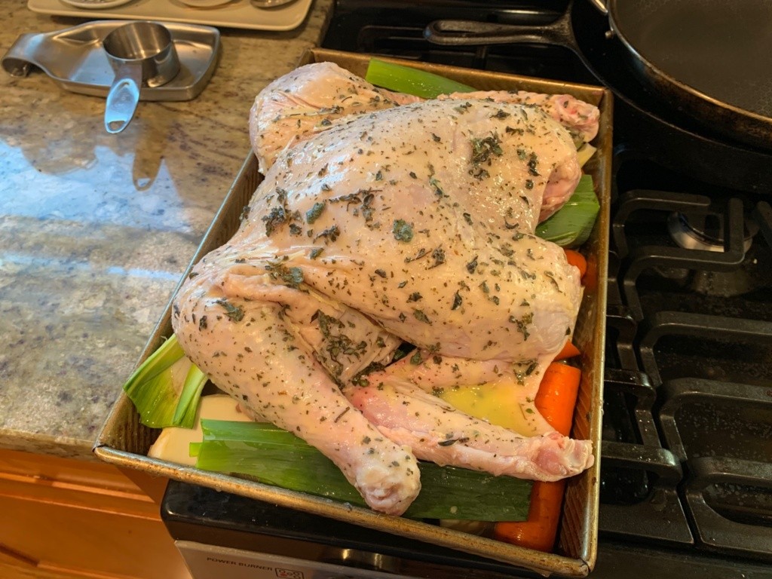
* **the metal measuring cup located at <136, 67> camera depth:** 0.738 meters.
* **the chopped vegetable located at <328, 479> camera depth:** 0.523 meters.
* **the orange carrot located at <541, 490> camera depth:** 0.531 meters.
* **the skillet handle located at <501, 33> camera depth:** 0.731 meters.
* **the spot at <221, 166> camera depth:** 0.719 meters.
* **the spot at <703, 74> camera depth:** 0.693 meters.
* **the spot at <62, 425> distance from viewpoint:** 0.548 meters.
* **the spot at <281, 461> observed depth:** 0.527 meters.
